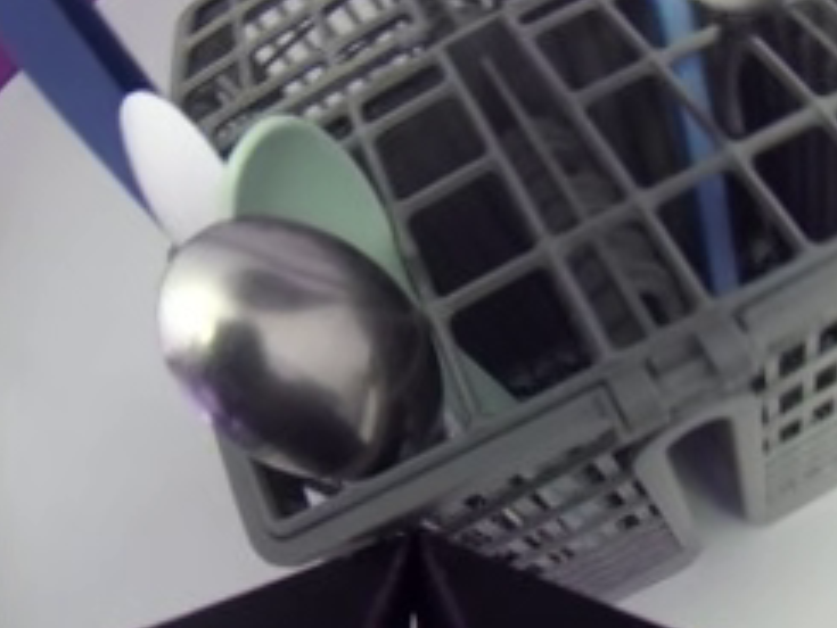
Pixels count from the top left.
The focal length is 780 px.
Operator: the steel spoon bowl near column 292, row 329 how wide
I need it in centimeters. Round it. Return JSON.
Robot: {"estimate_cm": 4}
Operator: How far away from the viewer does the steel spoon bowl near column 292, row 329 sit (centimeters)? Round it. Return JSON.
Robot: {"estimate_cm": 9}
